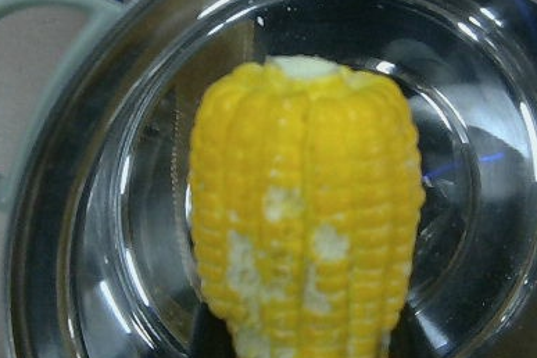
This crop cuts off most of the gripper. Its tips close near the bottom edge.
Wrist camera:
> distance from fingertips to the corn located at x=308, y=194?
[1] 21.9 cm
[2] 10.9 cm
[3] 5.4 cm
3
